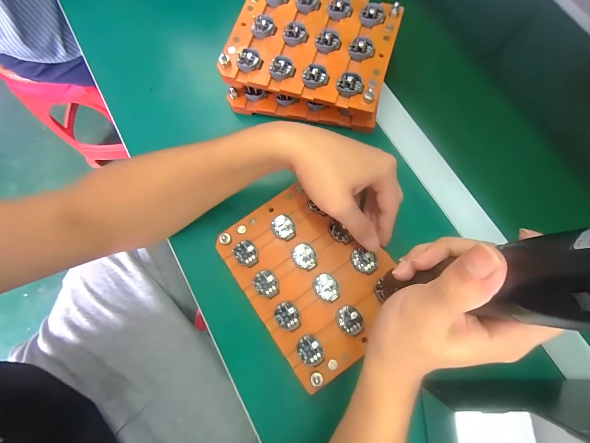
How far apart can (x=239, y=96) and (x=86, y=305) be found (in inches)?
14.24

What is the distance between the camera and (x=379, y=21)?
34.8 centimetres

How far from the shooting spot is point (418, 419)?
12.32 inches

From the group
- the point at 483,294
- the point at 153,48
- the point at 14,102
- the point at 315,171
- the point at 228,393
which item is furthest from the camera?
the point at 14,102

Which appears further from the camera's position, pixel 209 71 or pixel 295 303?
pixel 209 71

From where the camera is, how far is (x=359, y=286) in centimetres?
31.0

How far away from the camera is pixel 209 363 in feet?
1.380

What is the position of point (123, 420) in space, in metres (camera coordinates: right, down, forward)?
(-0.208, 0.241, 0.360)

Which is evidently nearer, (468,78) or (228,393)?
(228,393)

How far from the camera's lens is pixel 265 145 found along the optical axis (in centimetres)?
25.5

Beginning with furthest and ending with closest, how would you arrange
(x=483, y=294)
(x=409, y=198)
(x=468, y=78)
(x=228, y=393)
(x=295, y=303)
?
(x=468, y=78) → (x=409, y=198) → (x=228, y=393) → (x=295, y=303) → (x=483, y=294)

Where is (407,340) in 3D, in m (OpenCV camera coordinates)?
(0.069, 0.073, 0.184)

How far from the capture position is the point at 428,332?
17.2cm

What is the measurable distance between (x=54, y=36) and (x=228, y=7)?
1.384ft

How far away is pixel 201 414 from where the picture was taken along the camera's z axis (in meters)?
0.395

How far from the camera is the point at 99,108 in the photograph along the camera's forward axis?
0.932m

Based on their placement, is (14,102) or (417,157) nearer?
(417,157)

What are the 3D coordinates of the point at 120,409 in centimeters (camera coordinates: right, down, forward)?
(-21.7, 23.3, 36.9)

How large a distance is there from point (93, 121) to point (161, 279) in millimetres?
1374

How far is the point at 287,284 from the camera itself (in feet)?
1.032

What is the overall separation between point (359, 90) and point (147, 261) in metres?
0.367

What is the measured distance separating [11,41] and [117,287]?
0.629m

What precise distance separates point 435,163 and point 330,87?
0.159 m
